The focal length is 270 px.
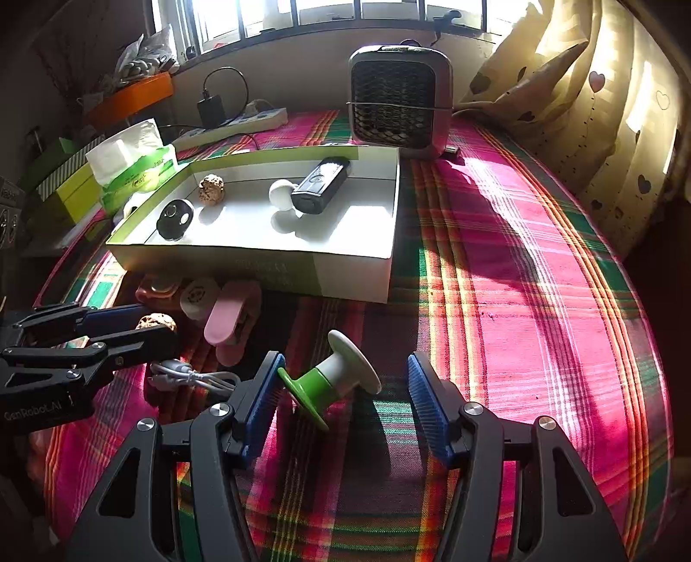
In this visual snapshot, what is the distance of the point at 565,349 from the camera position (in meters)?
0.12

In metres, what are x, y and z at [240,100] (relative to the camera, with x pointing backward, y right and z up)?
(-0.495, -0.251, 0.464)

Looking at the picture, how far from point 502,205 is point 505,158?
5.70 inches

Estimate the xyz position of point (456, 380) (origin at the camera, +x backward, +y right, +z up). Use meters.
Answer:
(-0.117, 0.055, -0.044)

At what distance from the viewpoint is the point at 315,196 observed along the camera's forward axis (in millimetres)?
189

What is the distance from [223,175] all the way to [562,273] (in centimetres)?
33.9

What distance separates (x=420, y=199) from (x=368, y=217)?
5.5cm

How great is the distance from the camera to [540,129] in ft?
1.22

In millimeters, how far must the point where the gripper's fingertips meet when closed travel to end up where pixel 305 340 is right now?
25

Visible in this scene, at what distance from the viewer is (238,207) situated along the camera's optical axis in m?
0.23

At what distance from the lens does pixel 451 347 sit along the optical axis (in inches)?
5.06

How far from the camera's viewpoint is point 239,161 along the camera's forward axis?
0.798ft

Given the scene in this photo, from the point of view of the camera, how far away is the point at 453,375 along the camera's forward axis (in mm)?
119

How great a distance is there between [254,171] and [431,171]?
0.19m

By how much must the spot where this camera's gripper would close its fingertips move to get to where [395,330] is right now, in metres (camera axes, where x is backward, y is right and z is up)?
(-0.009, 0.027, 0.015)

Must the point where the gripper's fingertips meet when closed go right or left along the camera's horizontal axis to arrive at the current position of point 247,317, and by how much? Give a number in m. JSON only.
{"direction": "left", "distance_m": 0.053}

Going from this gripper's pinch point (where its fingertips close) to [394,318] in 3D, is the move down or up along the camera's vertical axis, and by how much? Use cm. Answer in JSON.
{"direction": "up", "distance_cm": 2.1}

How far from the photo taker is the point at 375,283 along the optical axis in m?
0.14

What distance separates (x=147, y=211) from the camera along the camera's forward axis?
0.676 feet

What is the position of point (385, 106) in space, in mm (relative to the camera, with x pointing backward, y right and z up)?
(-229, 44, 192)

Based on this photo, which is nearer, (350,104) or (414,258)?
(414,258)

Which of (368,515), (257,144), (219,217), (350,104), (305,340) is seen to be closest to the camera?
(368,515)

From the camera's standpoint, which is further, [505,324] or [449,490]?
[505,324]

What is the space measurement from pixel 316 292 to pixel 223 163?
205mm

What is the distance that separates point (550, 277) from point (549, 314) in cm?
3.5

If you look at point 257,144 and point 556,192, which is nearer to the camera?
point 556,192

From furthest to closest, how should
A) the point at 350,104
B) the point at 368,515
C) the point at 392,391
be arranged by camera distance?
the point at 350,104 → the point at 392,391 → the point at 368,515
